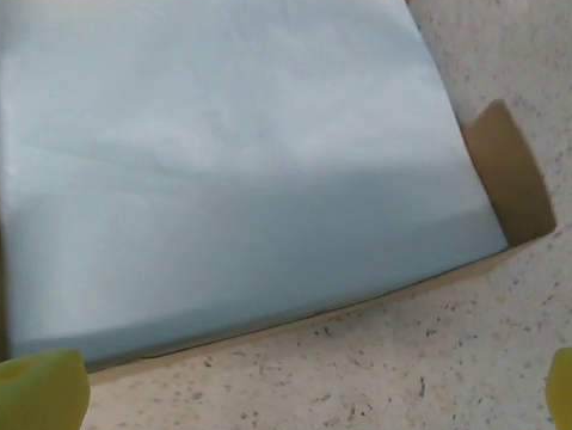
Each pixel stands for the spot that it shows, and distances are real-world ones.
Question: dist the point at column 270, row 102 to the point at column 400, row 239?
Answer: Looks like 8.5 cm.

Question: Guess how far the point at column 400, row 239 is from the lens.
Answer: Depth: 19.6 cm.

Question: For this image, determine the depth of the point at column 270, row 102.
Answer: 21.3 cm.

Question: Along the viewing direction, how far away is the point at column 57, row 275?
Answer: The point at column 57, row 275 sits about 18.1 cm away.

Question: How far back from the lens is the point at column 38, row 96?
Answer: Approximately 21.2 cm.

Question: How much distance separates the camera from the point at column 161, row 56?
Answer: Looks like 22.2 cm.

